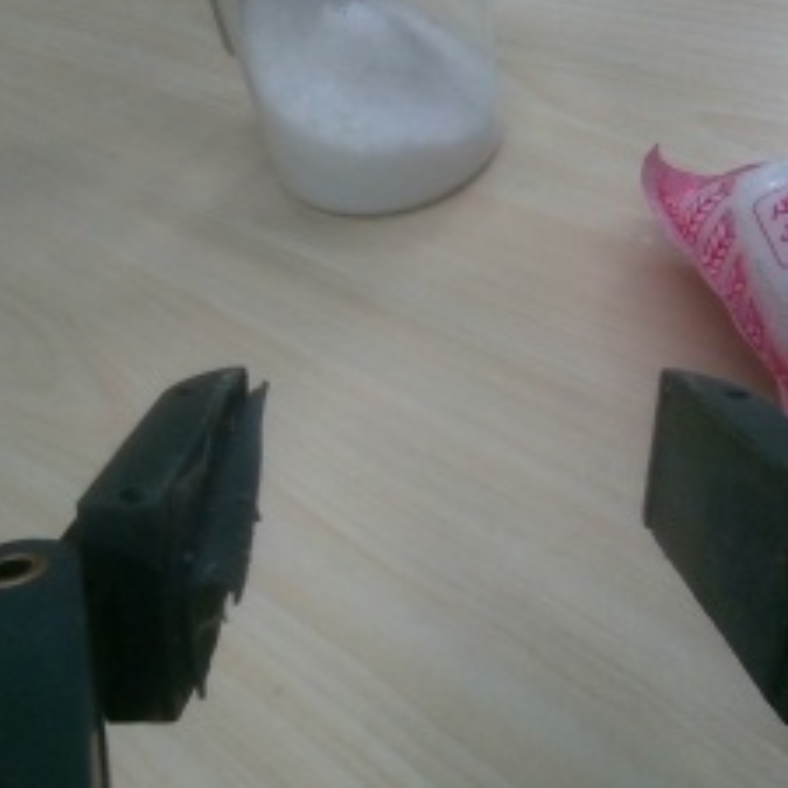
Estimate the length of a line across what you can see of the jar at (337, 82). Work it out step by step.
Actual span ≈ 7.6 cm
Endpoints: (246, 82), (499, 82)
Span in pixels = 499 - 246 = 253 px
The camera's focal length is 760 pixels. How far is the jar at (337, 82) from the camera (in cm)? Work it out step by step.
Depth = focal length * actual span / span in pixels = 760 * 7.6 / 253 = 22.8 cm
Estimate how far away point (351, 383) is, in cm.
20.1
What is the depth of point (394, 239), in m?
0.234
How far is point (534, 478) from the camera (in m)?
0.173
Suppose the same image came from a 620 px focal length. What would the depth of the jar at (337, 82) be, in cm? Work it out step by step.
Depth = focal length * actual span / span in pixels = 620 * 7.6 / 253 = 18.6 cm
